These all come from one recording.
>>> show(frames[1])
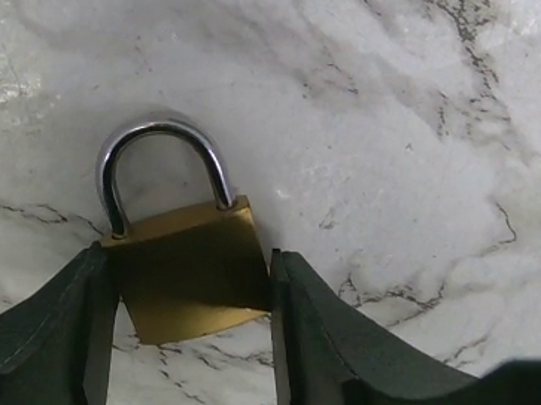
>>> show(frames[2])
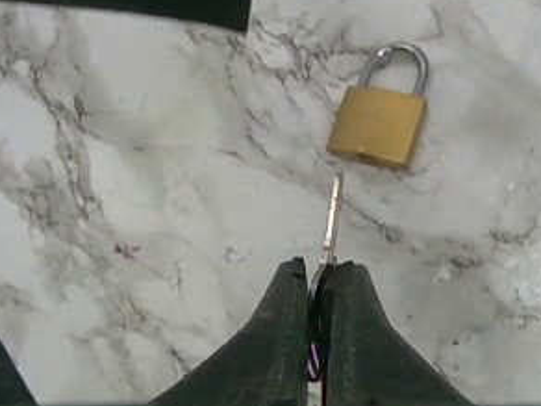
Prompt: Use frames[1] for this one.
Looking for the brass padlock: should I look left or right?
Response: Left

